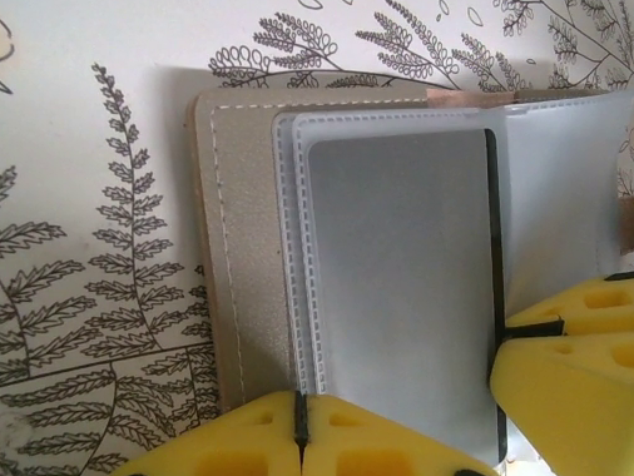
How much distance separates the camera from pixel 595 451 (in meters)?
0.099

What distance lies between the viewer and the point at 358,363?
0.326 ft

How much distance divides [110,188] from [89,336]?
24 millimetres

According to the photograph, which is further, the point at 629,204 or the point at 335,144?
the point at 629,204

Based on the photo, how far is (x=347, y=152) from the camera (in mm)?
95

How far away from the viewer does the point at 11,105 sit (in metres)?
0.069

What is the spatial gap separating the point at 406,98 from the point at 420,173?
2.3 cm

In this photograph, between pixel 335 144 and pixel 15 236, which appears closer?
pixel 15 236

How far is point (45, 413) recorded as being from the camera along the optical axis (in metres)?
0.072

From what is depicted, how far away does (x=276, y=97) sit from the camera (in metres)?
0.091

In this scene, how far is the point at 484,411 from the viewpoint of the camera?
12.5 cm

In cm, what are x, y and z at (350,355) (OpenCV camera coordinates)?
(0.7, 2.3, 9.8)

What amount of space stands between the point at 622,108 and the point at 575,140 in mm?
39

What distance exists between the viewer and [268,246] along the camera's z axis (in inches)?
3.47

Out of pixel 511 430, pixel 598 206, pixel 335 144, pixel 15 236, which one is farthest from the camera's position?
pixel 598 206

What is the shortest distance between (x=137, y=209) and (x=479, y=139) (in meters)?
0.080

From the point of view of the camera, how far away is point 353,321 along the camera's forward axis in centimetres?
9.8

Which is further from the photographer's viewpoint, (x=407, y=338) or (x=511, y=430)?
(x=511, y=430)

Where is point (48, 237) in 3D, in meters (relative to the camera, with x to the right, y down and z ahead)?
(-0.041, 0.000, 0.073)

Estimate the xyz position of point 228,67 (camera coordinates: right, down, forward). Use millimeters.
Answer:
(-17, -32, 91)

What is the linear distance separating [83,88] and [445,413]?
0.334 feet

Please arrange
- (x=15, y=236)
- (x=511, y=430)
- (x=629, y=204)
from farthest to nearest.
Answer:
(x=629, y=204), (x=511, y=430), (x=15, y=236)
